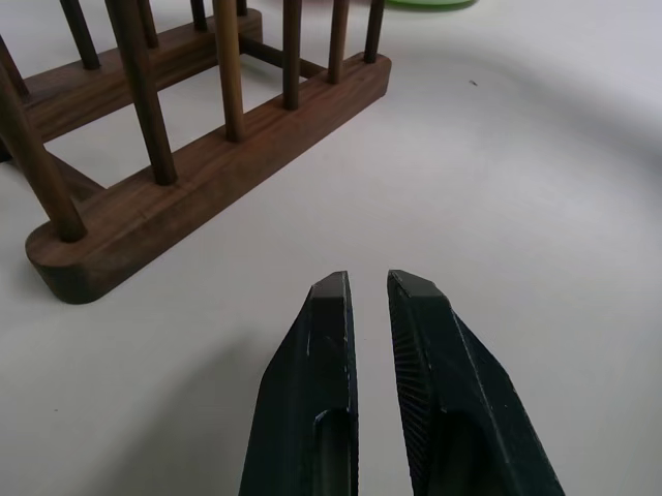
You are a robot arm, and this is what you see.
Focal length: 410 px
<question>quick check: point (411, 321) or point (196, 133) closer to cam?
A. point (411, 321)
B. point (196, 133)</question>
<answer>A.</answer>
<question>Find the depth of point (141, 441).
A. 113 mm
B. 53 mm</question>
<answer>A.</answer>
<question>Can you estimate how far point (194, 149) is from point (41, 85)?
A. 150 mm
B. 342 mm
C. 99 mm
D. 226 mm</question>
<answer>C.</answer>
